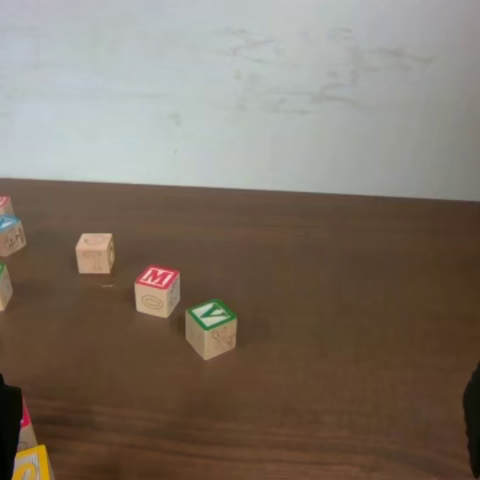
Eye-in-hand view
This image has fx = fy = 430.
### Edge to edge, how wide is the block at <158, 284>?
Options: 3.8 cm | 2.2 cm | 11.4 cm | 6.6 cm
3.8 cm

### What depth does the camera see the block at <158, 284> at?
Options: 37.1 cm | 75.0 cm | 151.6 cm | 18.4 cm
37.1 cm

